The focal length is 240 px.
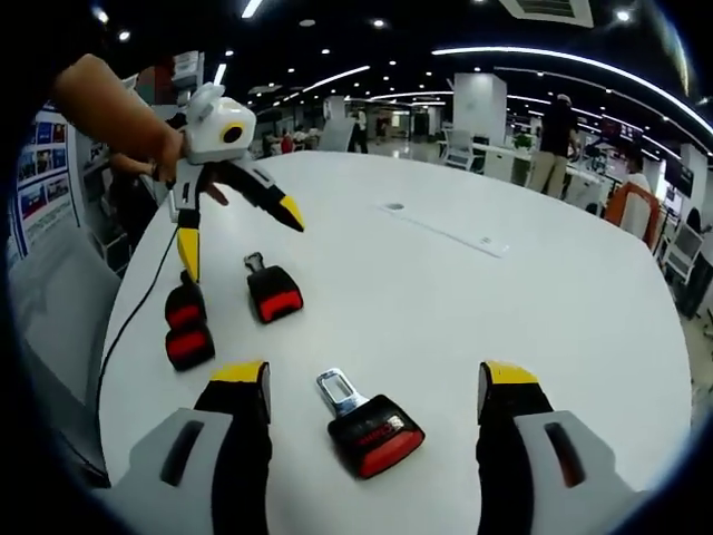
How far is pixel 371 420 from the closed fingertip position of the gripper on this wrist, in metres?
0.038

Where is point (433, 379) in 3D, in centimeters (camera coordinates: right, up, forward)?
(6.1, -9.9, 17.9)

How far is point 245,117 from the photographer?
0.609 ft

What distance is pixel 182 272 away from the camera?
30.7cm

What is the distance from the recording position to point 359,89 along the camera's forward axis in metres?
5.389

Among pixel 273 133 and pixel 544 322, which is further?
pixel 273 133

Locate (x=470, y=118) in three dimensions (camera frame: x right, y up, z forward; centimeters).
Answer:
(231.2, 312.2, 400.5)

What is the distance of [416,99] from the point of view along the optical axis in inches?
210.54

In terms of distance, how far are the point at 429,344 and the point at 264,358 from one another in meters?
0.159

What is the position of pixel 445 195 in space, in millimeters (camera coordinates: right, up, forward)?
(229, 191, 615)

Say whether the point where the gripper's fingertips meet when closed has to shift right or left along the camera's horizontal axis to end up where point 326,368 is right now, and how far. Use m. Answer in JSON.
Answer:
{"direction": "left", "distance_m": 0.036}

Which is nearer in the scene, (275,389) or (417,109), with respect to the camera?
(275,389)

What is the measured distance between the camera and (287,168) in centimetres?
106.4

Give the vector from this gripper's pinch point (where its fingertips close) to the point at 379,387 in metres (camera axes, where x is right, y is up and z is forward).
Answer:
(0.009, -0.040, 0.051)

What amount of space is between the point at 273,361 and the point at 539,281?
1.207 feet

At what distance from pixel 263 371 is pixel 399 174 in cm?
87.5

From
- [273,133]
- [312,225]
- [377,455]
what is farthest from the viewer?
[273,133]

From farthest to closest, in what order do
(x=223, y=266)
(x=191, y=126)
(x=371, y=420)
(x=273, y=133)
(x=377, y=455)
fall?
1. (x=273, y=133)
2. (x=223, y=266)
3. (x=191, y=126)
4. (x=371, y=420)
5. (x=377, y=455)

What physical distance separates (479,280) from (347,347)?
0.200m

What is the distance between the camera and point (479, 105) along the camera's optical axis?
3712mm

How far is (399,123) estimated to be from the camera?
18.801ft

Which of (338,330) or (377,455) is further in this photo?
(338,330)

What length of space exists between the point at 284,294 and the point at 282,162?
51.90 inches

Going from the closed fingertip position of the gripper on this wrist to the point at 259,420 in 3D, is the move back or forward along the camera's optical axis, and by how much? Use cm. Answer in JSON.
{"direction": "back", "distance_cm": 6.9}

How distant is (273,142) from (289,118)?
3.983 feet

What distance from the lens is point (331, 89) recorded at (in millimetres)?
5297

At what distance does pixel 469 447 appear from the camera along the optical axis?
12.2 centimetres
